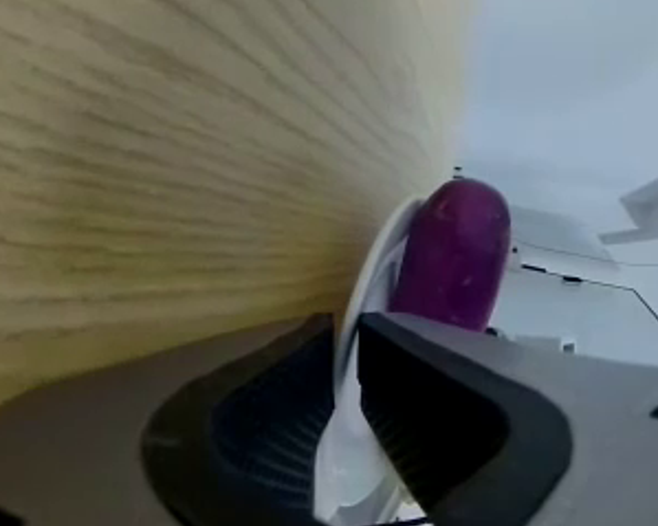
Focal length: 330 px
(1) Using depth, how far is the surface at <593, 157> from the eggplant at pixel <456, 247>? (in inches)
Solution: 39.6 inches
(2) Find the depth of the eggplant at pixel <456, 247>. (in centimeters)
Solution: 14.1 centimeters
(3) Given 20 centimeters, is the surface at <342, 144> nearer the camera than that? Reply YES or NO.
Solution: YES
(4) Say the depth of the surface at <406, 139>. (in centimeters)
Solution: 18.9 centimeters
